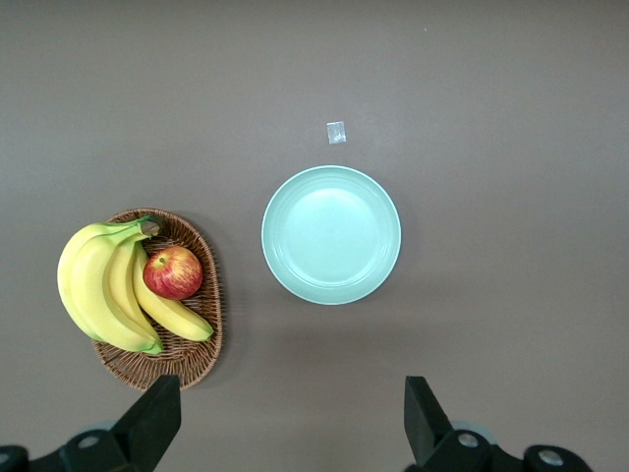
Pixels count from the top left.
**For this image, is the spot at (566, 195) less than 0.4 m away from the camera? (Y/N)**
N.

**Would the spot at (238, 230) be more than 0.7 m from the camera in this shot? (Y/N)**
N.

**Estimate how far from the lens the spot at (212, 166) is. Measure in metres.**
0.563

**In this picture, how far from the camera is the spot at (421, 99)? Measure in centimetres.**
53.4

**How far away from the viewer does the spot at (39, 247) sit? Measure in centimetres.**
59.5

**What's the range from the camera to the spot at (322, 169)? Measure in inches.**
21.1

